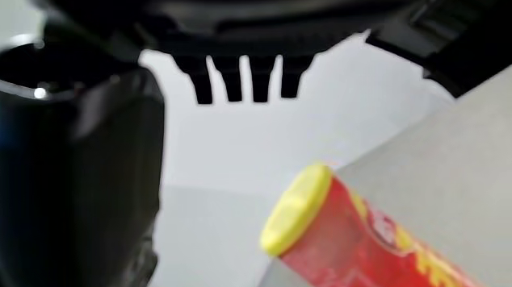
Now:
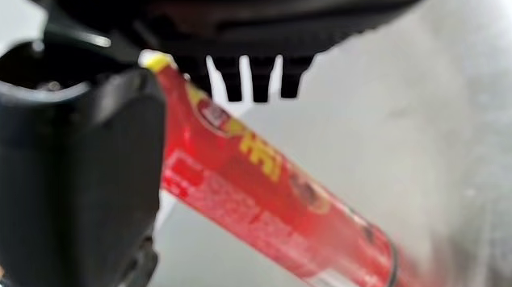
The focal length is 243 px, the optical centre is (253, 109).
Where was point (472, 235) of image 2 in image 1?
out of view
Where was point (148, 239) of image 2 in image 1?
on the gripper
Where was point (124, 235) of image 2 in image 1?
on the gripper
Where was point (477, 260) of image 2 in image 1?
out of view
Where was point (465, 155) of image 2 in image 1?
out of view
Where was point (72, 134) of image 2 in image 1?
on the gripper
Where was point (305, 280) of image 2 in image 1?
out of view
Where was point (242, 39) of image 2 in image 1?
on the gripper
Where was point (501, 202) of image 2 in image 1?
out of view
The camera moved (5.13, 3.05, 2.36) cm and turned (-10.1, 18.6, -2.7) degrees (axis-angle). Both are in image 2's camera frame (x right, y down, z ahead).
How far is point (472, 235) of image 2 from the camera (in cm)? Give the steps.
Match in image 1: out of view, so can't triangulate
Estimated depth ≈ 14.1 cm
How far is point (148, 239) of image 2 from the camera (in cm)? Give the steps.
Match in image 1: it moves with the camera, so can't triangulate
Estimated depth ≈ 8.9 cm
